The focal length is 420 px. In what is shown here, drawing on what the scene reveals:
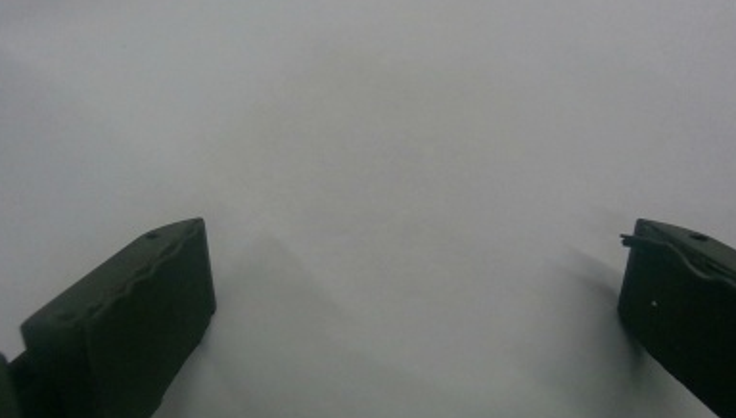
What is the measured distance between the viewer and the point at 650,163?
111 mm

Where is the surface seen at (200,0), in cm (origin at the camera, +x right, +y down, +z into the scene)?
(-5.7, -7.1, 14.3)

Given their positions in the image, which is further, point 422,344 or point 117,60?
point 117,60

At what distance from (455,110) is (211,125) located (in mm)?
70

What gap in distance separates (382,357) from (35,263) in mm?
86

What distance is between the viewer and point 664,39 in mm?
132

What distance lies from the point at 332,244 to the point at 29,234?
76 mm

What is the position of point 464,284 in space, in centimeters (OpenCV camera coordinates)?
(2.3, 1.8, 9.8)

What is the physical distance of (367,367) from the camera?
0.090 m

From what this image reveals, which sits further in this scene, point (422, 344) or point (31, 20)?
point (31, 20)

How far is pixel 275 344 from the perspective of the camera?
93mm

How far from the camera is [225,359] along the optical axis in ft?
0.300

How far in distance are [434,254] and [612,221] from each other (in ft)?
0.153

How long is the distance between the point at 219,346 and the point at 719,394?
9.2cm

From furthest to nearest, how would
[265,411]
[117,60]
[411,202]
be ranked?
1. [117,60]
2. [411,202]
3. [265,411]

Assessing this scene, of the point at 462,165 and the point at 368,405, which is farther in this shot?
the point at 462,165

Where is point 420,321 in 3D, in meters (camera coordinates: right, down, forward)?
(0.012, 0.025, 0.094)

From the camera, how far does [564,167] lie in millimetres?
111

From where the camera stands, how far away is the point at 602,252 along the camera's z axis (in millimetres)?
100

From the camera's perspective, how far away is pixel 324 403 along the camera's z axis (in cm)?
8.7

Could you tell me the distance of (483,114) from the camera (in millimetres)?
120

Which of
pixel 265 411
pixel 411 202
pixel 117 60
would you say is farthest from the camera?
pixel 117 60

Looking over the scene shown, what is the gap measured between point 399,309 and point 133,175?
79 mm
